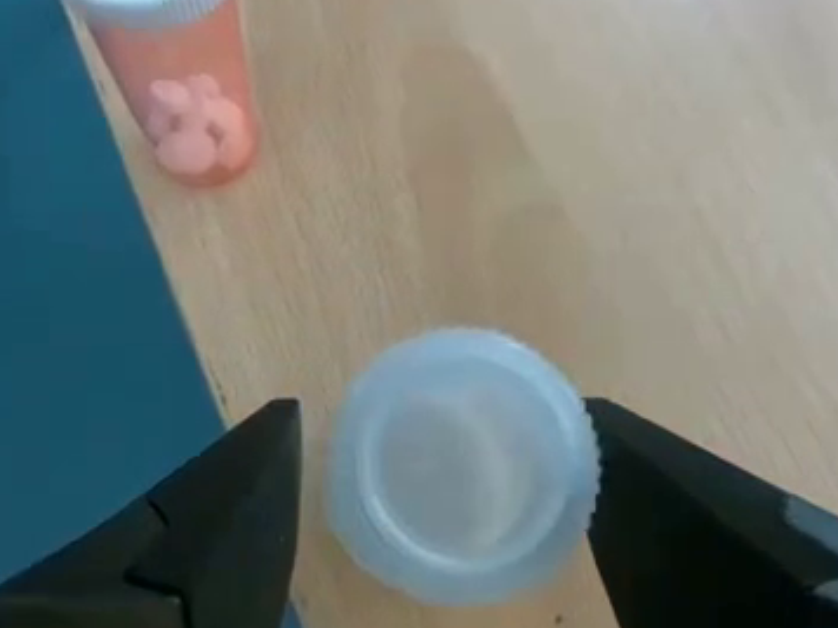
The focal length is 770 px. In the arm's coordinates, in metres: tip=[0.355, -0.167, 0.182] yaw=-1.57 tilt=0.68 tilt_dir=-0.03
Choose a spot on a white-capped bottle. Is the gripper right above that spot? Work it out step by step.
White-capped bottle: pixel (460, 464)
Spot straight below the gripper: (460, 440)
Error right in the picture ≈ -0.002 m
Error up in the picture ≈ -0.006 m
Picture right, in the arm's axes = (cos(yaw), sin(yaw)) = (cos(-1.57), sin(-1.57)) = (0.001, -1.000)
Picture up, in the arm's axes = (-sin(yaw), cos(yaw)) = (1.000, 0.001)
Move = error right × picture right + error up × picture up = -0.002 × (0.001, -1.000) + (-0.006) × (1.000, 0.001) = (-0.006, 0.002) m
New position = tip + move = (0.355, -0.167) + (-0.006, 0.002) = (0.349, -0.165) m
Length of the move = √((-0.006)² + 0.002²) = 0.006 m
Lined up (within 0.02 m)? 0.006 < 0.02, so yes
